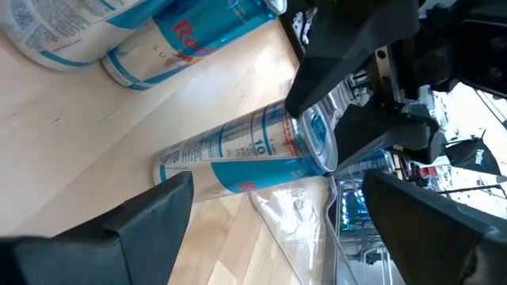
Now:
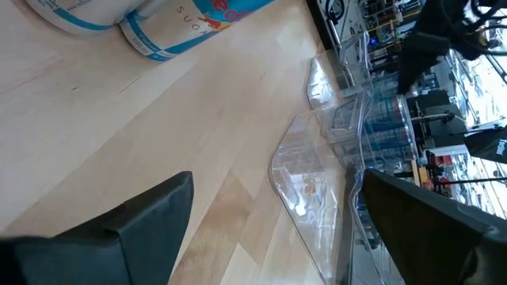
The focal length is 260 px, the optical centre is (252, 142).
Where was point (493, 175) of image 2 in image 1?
[476, 184]
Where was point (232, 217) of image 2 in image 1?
[212, 235]
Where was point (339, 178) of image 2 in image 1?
[321, 193]
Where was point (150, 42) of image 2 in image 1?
[130, 74]
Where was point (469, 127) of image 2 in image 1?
[448, 139]
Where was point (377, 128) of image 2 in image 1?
hidden
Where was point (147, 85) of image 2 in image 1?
[127, 113]
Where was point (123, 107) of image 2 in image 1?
[104, 134]
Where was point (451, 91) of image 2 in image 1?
[430, 104]
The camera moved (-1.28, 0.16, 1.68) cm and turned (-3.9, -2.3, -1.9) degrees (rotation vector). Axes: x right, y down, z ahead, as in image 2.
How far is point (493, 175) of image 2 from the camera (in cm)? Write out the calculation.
In image 1: (476, 184)
Lens distortion: small
Corrected for the turn = (476, 184) rotated by (3.9, 2.3, 1.9) degrees = (491, 175)
Parallax in x = 491 − 493 = -2 px, too small to triangulate
Depth ≈ 277.5 cm
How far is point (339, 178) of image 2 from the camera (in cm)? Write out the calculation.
In image 1: (321, 193)
Lens distortion: small
Corrected for the turn = (321, 193) rotated by (3.9, 2.3, 1.9) degrees = (330, 178)
Parallax in x = 330 − 339 = -9 px, too small to triangulate
Depth ≈ 51.5 cm
